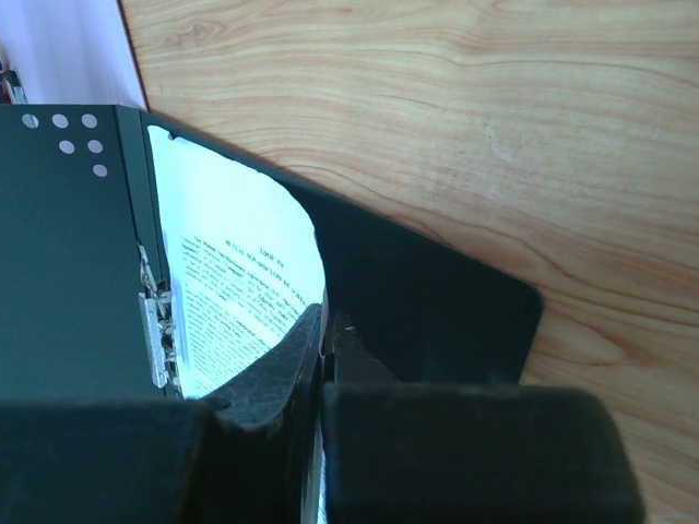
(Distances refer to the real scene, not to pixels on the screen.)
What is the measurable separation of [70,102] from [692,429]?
407 mm

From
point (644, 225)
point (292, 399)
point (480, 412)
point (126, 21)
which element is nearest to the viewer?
point (480, 412)

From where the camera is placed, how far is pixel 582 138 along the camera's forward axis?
10.2cm

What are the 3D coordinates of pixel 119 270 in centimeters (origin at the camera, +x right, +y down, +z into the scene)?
(-15.3, 0.5, 31.0)

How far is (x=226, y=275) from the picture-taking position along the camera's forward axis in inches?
9.27

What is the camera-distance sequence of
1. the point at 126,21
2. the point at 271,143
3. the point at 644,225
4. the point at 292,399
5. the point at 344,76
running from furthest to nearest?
the point at 126,21
the point at 271,143
the point at 344,76
the point at 644,225
the point at 292,399

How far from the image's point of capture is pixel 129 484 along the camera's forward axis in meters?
0.030

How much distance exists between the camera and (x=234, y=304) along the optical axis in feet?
0.780

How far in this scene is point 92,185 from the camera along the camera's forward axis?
0.279 meters

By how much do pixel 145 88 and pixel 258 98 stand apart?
10.7 cm

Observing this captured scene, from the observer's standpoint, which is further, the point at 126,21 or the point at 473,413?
the point at 126,21

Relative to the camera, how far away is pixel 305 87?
161 millimetres

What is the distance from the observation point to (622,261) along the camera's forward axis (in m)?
0.103

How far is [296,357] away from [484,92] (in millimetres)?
78

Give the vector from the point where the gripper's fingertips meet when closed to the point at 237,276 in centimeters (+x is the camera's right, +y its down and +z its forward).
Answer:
(-4.8, -1.0, 7.9)

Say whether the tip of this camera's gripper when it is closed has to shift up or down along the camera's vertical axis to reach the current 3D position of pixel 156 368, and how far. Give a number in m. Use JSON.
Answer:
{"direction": "down", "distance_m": 0.055}

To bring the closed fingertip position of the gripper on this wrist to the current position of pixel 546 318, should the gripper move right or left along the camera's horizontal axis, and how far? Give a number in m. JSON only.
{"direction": "right", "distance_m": 0.057}

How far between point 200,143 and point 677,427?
0.679ft

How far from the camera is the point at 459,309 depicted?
0.451 ft

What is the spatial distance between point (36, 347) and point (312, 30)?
30.3cm

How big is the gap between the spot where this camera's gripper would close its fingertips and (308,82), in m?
0.079

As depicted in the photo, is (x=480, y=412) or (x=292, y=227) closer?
(x=480, y=412)

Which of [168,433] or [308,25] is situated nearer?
[168,433]

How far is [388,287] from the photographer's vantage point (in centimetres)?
15.6

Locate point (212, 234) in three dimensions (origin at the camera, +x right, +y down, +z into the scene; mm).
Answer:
(-69, -14, 234)

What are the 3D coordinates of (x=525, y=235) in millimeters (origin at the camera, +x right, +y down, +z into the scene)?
(44, -7, 118)
